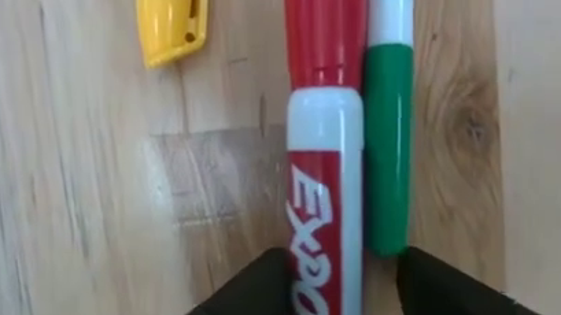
What's the depth of pixel <191, 212> in this frame? Tell me briefly.
About 105 mm from the camera.
Say whether the red marker at pixel <324, 189> is located less than 120 mm from the camera that shot this. True or false?
True.
What's the length of the vector from the green marker at pixel <387, 121> to the red marker at pixel <324, 189>? Tell me briefly.
About 20 mm apart.
Give me the depth of the green marker at pixel <387, 121>. Tell me briefly.
Approximately 93 mm.
camera to pixel <181, 199> distance pls
Tell me briefly.
About 106 mm.
Please report the distance between the lens and pixel <0, 43>. Tell me briefly.
Roughly 110 mm.
Tell me the distance from the viewpoint to pixel <380, 119>. Tell me briefly.
Looks like 94 mm.
